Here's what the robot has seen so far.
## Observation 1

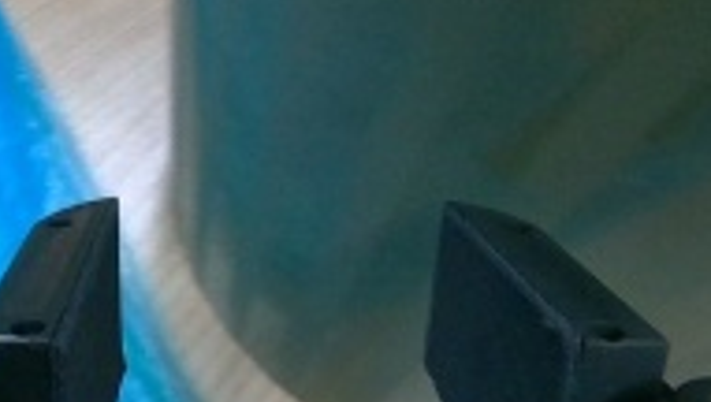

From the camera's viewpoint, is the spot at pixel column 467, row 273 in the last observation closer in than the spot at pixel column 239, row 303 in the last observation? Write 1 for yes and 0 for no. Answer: 1
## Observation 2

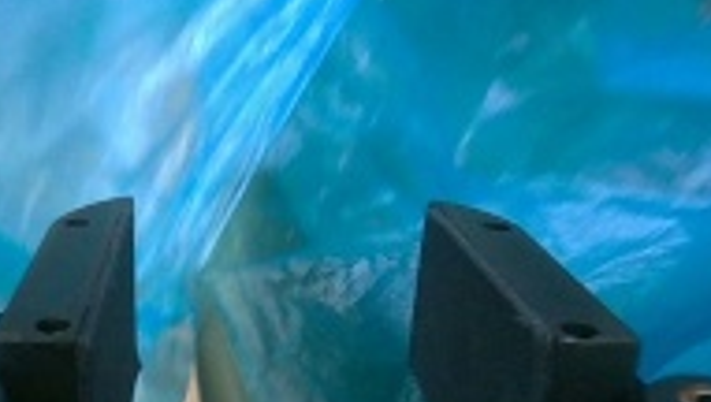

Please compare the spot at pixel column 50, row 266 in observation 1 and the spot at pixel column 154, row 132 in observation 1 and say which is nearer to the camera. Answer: The spot at pixel column 50, row 266 in observation 1
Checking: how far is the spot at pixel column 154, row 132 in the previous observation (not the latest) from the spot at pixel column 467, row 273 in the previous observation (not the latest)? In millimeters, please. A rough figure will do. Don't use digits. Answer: One hundred fifty-one millimetres
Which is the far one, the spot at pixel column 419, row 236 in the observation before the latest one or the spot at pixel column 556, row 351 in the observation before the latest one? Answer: The spot at pixel column 419, row 236 in the observation before the latest one
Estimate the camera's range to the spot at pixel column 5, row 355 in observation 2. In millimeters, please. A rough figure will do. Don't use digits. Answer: Seventy-one millimetres
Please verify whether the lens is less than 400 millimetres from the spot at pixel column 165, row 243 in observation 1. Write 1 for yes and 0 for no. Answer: 1
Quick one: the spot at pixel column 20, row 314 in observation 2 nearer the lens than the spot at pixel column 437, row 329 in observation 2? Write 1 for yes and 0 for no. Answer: 1
